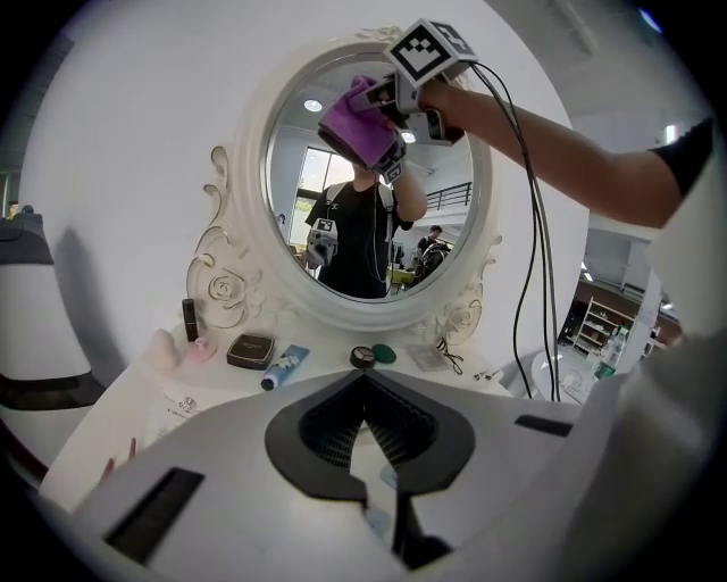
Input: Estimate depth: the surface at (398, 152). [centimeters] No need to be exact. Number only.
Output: 28
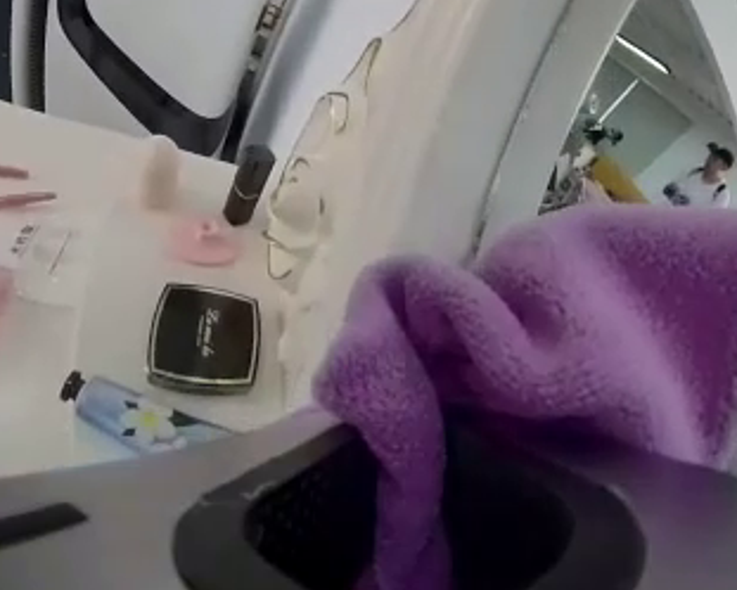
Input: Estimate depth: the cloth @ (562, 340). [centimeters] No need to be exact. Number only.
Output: 7
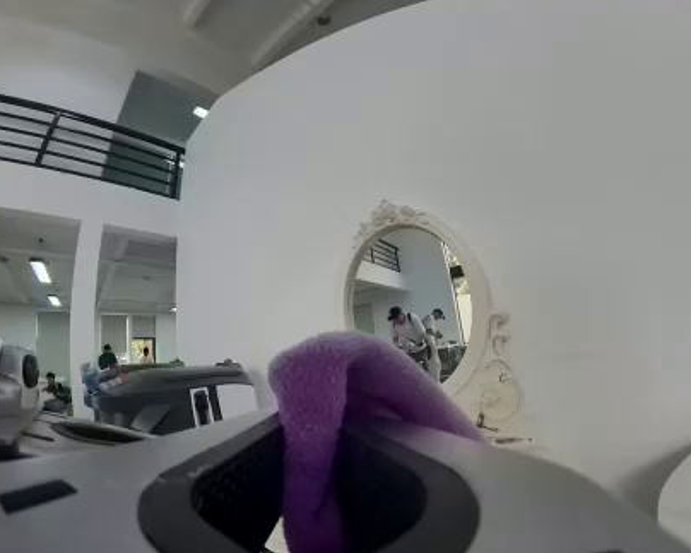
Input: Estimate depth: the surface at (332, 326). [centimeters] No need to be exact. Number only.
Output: 102
